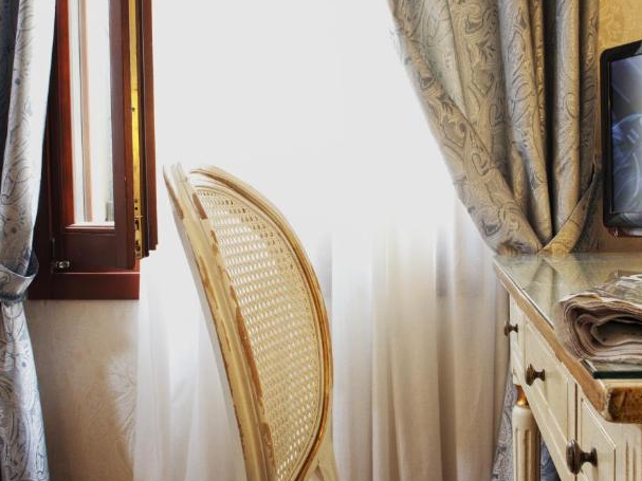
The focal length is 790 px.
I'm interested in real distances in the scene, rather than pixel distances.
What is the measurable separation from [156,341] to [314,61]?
782 millimetres

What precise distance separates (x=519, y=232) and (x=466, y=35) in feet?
1.51

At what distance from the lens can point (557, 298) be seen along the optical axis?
3.46 feet

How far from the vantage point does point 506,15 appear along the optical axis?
5.69 feet

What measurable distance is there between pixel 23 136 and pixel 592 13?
1331mm

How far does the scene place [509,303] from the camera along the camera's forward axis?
5.81 ft

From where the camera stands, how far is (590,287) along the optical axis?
1.16 metres

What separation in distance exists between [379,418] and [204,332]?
18.4 inches

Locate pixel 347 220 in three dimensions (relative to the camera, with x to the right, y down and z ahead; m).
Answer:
(0.06, -0.05, 1.87)

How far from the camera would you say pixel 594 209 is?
1796 millimetres

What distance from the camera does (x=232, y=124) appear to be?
1928 mm

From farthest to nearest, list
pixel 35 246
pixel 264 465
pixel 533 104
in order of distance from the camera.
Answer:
pixel 35 246 → pixel 533 104 → pixel 264 465

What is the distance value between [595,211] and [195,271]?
1.23 meters

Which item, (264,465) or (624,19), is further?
(624,19)

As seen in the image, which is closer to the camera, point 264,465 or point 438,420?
point 264,465

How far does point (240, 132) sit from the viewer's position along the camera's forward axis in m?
1.93

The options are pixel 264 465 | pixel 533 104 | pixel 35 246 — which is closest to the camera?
pixel 264 465

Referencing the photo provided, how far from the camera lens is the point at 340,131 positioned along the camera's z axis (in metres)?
1.90

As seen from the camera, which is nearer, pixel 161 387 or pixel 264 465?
pixel 264 465

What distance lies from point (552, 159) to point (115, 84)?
0.97m

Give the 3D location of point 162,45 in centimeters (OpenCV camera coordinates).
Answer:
(-39, -48, 196)

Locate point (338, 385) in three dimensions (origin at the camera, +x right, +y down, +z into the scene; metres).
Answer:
(0.04, 0.35, 1.91)

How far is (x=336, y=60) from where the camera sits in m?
1.90
